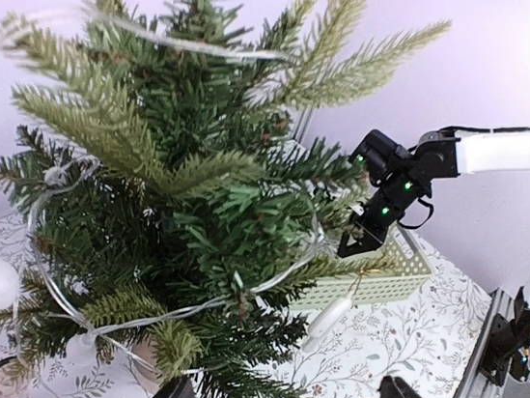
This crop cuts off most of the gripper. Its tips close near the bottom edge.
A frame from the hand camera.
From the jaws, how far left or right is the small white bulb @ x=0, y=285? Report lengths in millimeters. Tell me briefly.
Around 82 mm left.
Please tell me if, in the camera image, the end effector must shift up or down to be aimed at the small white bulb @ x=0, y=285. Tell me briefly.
Up.
